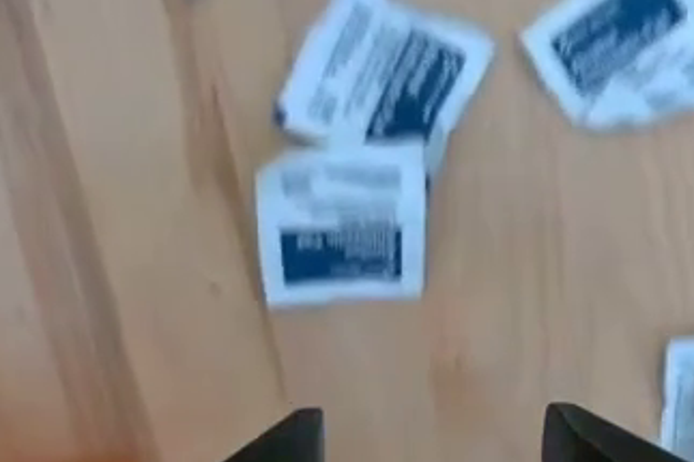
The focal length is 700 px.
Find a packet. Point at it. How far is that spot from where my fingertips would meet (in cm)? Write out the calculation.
Where the fingertips would meet: at (430, 433), depth ≈ 10.9 cm
Packet: at (340, 194), depth ≈ 20.8 cm
Ahead = object depth − fingertip depth = 20.8 − 10.9 = 9.9 cm
Right of the fingertips ≈ -1.7 cm
Down from the fingertips ≈ -5.4 cm
Distance = √(ahead² + right² + down²) = √(9.9² + (-1.7)² + (-5.4)²) = 11.4 cm
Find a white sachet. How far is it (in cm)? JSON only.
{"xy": [641, 54], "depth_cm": 19.9}
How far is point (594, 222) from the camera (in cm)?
21.1
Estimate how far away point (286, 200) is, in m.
0.209
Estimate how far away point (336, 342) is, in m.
0.220
